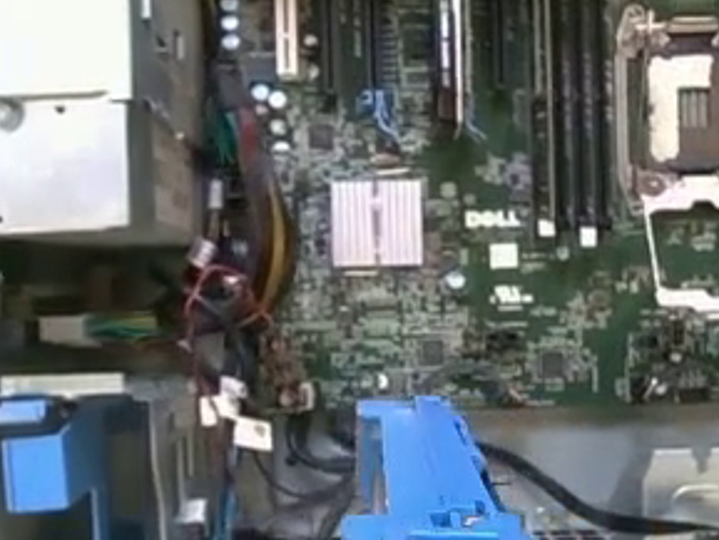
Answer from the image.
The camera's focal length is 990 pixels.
Does the point at (8, 513) appear deeper in the image than the point at (113, 304)? (yes/no)

No

How far is the point at (8, 513) located from the point at (493, 123) (millimetres)? No need to be exact.

292 mm

Estimate depth: the point at (578, 78). (Unit: millimetres) No need to be exact.

499 mm

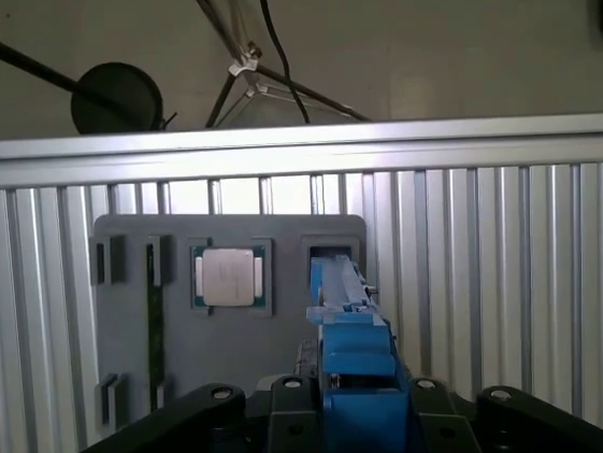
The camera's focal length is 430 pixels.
Does the point at (522, 46) appear deeper in the image than the point at (404, 252)? (yes/no)

Yes

How far is the point at (363, 15) located from the point at (62, 99) (millimetres)? No need to be exact.

847 mm

Estimate depth: the point at (358, 255). (Unit: millimetres) No need to be exact.

314 mm

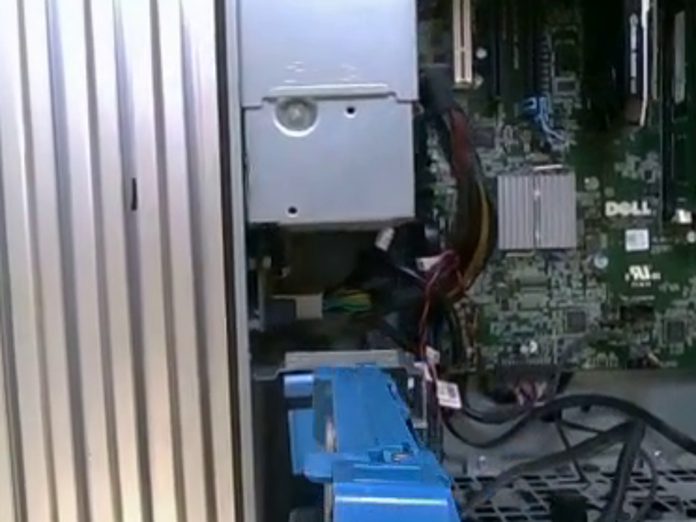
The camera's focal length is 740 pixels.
Does the point at (279, 332) appear deeper in the image than the point at (575, 489)? (yes/no)

No

How far is the point at (122, 176) located from the point at (640, 343) (millimetres)? No need to be exact.

337 mm

Estimate depth: the point at (517, 227). (Unit: millimetres) No need to be exact.

441 mm

